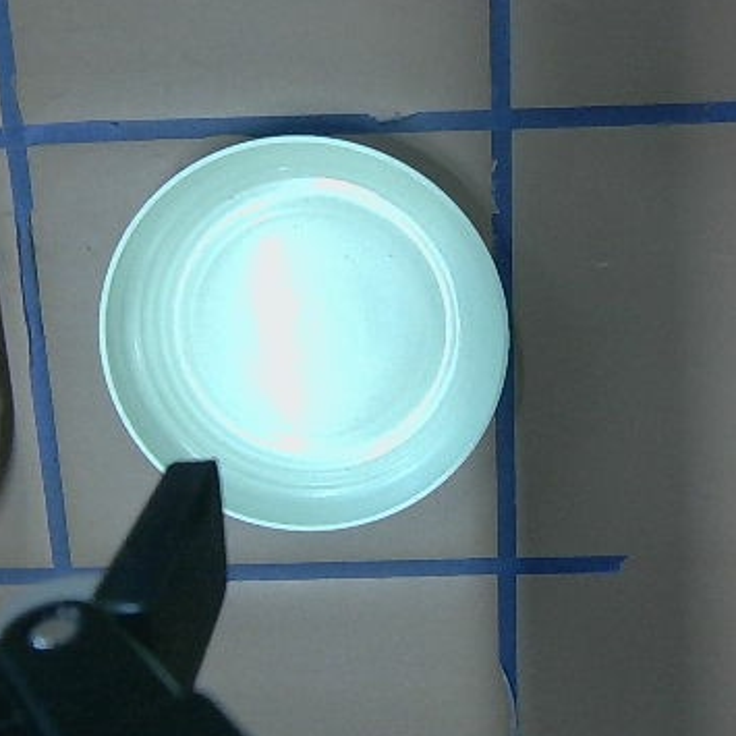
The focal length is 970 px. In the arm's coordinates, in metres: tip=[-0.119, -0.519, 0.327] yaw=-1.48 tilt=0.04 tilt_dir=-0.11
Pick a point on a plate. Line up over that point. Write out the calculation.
Plate: at (303, 316)
Where the gripper would land: (475, 225)
Gap right in the image ≈ -0.086 m
Gap up in the image ≈ -0.047 m
Image right, in the arm's axes = (cos(yaw), sin(yaw)) = (cos(-1.48), sin(-1.48)) = (0.091, -0.996)
Image up, in the arm's axes = (-sin(yaw), cos(yaw)) = (0.996, 0.091)
Move = gap right * image right + gap up * image up = -0.086 * (0.091, -0.996) + (-0.047) * (0.996, 0.091) = (-0.055, 0.081) m
New position = tip + move = (-0.119, -0.519) + (-0.055, 0.081) = (-0.174, -0.438) m
Distance to move = sqrt((-0.055)^2 + 0.081^2) = 0.098 m
Lined up to begin with (within 0.02 m)? 0.098 >= 0.02, so no
